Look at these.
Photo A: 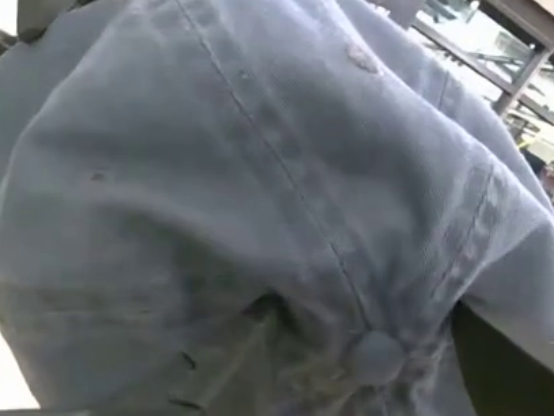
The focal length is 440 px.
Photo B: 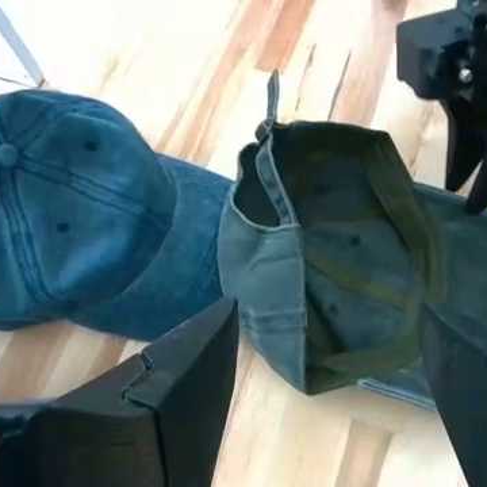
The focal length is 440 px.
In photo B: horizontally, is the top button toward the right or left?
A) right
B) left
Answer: B
